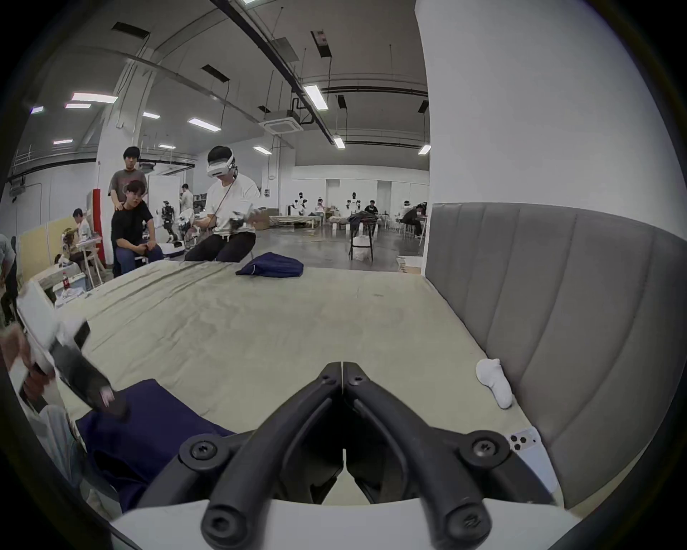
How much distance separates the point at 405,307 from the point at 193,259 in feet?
4.77

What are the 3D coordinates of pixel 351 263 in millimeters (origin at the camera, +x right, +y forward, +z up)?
(118, 3165, 195)

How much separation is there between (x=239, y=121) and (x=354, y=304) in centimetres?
1037.7

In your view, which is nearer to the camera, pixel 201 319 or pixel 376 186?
pixel 201 319

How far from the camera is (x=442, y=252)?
31.03 inches

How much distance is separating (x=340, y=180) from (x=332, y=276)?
8.43m

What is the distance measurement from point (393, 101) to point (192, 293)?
8.98 m

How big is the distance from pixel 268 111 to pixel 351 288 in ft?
31.51

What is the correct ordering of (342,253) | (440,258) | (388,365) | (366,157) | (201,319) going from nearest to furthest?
1. (388,365)
2. (201,319)
3. (440,258)
4. (342,253)
5. (366,157)

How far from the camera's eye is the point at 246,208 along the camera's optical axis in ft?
4.39

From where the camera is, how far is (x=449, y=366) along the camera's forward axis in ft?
1.31

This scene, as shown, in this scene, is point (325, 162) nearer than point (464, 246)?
No

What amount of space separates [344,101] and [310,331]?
897.8 centimetres

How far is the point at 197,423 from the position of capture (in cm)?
21.4

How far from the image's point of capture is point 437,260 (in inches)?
33.19

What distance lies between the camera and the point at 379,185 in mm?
8275

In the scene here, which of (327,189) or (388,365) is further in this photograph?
(327,189)

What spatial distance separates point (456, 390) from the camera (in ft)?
1.08

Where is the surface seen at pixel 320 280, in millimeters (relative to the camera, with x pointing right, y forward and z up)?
(-107, 916, -23)

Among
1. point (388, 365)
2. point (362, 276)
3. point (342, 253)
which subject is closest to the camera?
point (388, 365)

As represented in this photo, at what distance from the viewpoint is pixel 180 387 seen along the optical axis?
0.924ft

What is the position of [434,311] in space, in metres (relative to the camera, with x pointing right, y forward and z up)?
(0.316, 0.660, -0.126)

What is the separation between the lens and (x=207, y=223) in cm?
132.3
